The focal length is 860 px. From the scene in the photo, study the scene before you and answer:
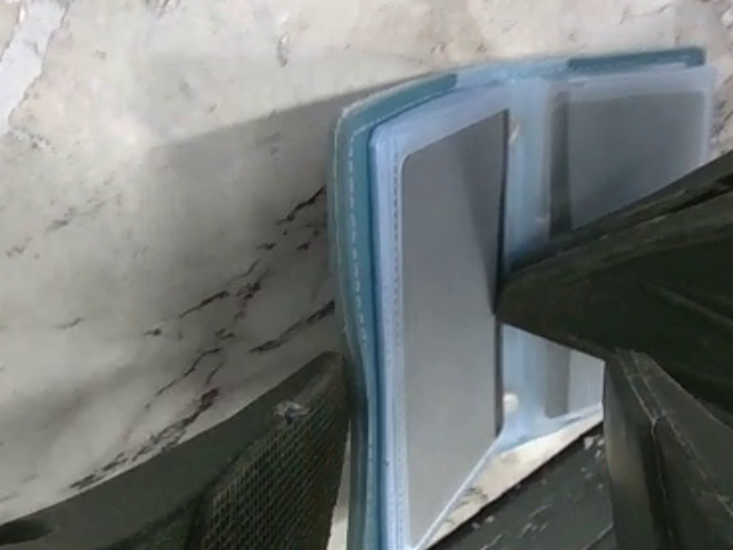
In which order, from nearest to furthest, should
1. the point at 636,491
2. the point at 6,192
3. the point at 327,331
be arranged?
the point at 636,491
the point at 6,192
the point at 327,331

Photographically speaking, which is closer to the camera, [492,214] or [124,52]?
[124,52]

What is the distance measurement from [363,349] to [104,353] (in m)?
0.04

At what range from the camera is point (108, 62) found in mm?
151

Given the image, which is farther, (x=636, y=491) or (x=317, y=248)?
(x=317, y=248)

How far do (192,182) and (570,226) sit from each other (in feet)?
0.31

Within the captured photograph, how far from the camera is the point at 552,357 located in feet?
0.73

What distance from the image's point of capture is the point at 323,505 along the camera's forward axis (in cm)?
13.0

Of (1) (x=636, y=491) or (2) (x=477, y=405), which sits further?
(2) (x=477, y=405)

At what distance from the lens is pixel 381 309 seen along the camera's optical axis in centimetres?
15.9

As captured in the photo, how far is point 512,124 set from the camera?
19.4 centimetres

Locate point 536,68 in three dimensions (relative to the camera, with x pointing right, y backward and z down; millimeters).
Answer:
(40, -201, -49)

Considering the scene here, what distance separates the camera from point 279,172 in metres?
0.17

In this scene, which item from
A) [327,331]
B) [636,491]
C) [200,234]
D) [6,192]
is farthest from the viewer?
[327,331]

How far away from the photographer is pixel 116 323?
6.40 inches

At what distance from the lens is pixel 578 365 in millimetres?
227

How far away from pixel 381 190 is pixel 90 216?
0.05 metres

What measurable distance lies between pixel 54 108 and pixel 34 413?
0.05 meters

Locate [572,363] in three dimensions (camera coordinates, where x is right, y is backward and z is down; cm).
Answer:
(5.5, -22.5, 2.4)

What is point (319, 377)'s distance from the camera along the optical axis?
0.431 feet

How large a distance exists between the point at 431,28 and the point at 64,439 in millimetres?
109

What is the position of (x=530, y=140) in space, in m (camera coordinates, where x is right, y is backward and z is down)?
(0.038, -0.198, -0.031)

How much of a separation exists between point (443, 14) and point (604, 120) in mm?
50
